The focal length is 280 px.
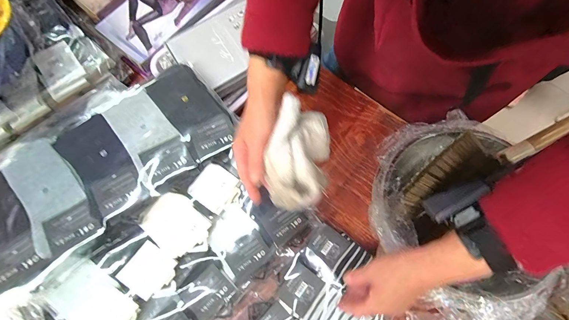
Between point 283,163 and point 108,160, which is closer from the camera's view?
point 283,163

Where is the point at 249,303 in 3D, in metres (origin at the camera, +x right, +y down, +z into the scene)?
(-0.064, 0.260, 0.512)

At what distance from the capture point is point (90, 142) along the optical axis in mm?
460

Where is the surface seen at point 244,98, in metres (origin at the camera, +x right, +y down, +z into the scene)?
(-0.081, -0.125, 0.567)

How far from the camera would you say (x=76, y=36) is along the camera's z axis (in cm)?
57.8

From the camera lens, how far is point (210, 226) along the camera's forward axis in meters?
0.464

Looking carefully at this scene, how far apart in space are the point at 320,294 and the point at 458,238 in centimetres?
27.9

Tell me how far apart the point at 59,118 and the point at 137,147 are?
0.188 meters

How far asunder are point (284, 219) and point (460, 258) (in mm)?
277

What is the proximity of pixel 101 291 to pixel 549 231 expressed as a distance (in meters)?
0.550

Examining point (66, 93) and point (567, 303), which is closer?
point (567, 303)

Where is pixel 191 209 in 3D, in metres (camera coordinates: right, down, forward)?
(-0.153, 0.081, 0.465)

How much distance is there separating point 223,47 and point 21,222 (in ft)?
1.412

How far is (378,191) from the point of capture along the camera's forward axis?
475mm

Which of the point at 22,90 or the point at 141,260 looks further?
the point at 22,90

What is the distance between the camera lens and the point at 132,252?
1.434 feet

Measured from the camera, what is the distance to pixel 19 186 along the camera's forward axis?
43.6 cm

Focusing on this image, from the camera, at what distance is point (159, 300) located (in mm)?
434

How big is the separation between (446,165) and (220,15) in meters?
0.522

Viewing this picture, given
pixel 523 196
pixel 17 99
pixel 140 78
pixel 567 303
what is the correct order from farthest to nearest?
pixel 140 78 > pixel 17 99 > pixel 567 303 > pixel 523 196

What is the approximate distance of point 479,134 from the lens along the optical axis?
1.638ft

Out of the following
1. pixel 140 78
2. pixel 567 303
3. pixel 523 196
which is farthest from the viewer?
pixel 140 78

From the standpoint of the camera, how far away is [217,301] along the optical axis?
46.2 cm
